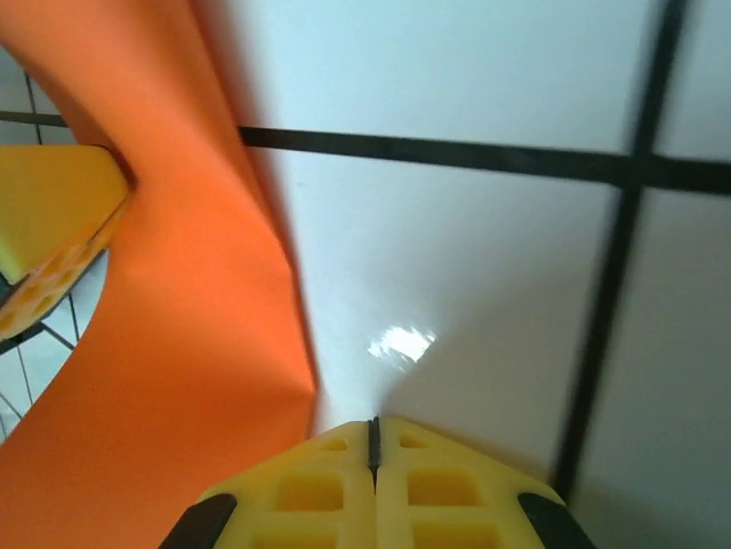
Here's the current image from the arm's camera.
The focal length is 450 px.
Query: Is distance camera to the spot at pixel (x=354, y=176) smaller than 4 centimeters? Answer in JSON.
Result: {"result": false}
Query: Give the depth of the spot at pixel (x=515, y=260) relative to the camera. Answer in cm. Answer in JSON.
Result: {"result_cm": 7.0}
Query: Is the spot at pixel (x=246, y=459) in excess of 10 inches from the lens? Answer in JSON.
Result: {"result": false}
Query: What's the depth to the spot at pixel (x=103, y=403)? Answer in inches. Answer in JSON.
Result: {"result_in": 5.3}
